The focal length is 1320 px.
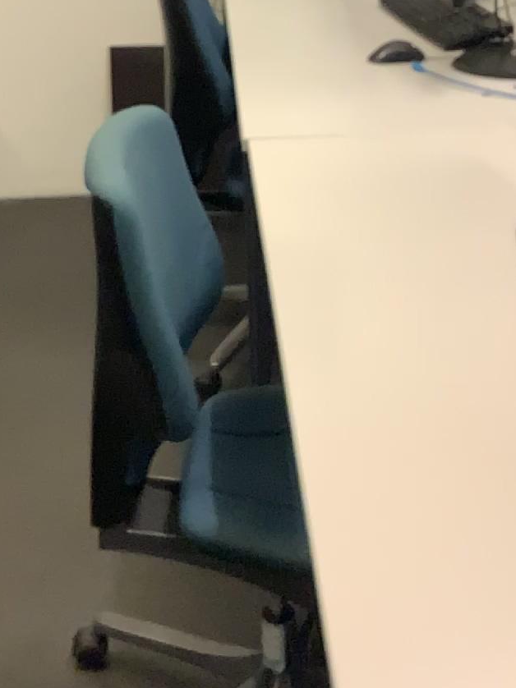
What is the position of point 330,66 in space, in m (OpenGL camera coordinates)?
(0.15, 0.57, -2.68)

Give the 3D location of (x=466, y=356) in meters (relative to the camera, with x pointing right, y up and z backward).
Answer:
(0.25, -0.01, -1.60)

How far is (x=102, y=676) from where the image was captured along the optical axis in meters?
2.20

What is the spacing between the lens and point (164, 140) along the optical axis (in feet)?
5.91

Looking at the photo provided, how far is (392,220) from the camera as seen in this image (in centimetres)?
197

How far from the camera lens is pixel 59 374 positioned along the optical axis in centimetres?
306

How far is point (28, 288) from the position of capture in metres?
3.47

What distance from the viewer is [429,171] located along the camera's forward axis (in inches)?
84.4

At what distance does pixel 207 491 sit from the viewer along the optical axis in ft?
5.98

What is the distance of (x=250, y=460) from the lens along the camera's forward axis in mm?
1893

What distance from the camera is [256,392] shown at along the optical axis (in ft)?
7.00

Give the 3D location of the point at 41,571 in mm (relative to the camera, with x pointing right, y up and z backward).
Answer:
(-387, -402, -2430)
